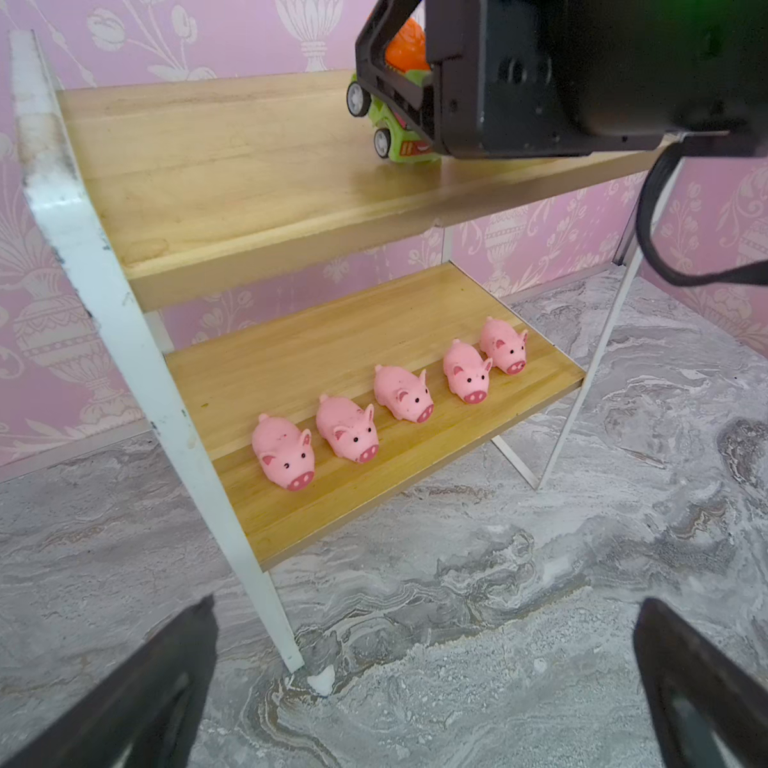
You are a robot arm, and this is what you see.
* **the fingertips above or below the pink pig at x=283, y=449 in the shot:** Below.
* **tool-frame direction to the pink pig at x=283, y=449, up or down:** Down.
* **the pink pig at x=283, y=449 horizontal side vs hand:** Left.
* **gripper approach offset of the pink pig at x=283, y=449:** 15.3 cm.
